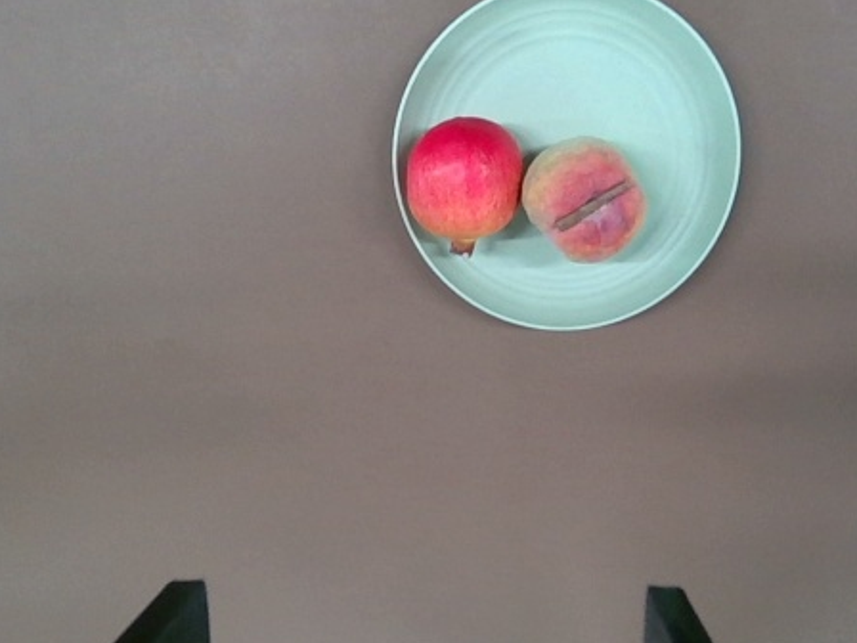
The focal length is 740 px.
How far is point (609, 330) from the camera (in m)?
0.535
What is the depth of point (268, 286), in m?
0.552
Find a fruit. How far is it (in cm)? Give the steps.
Position in the image: (467, 167)
Edge pixels: (426, 228), (504, 131)
Size in pixels = √((504 - 426)² + (228 - 131)²) = 124 px
Real size ≈ 7.7 cm
Depth = focal length · real size / size in pixels = 740 · 7.7 / 124 = 46.0 cm
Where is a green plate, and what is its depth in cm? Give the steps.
Position in the image: (557, 60)
Edge pixels: (393, 154), (739, 154)
Size in pixels = 739 - 393 = 346 px
Real size ≈ 22.9 cm
Depth = focal length · real size / size in pixels = 740 · 22.9 / 346 = 49.0 cm
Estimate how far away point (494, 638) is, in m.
0.612
